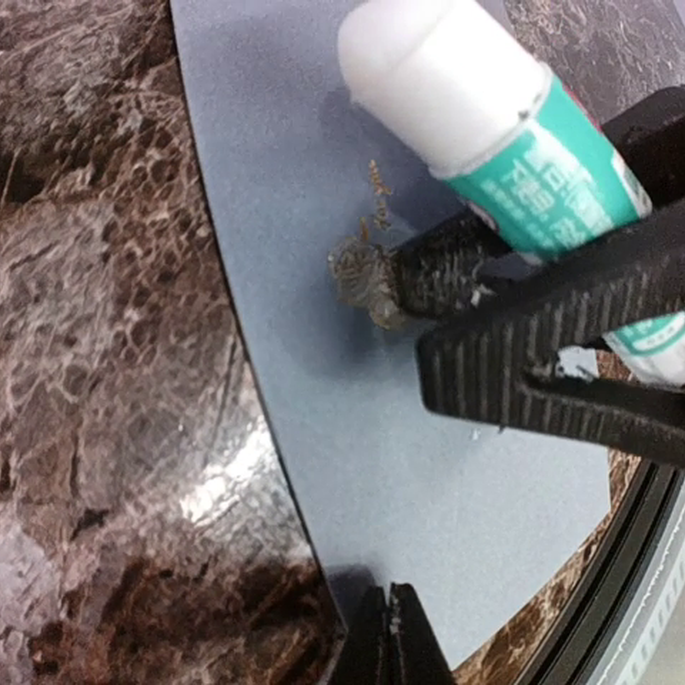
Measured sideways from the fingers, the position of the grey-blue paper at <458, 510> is 0.6 inches to the right.
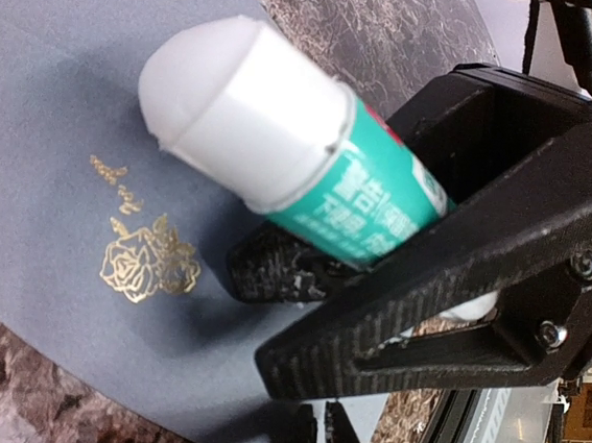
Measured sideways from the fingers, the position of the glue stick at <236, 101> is 0.4 inches to the left.
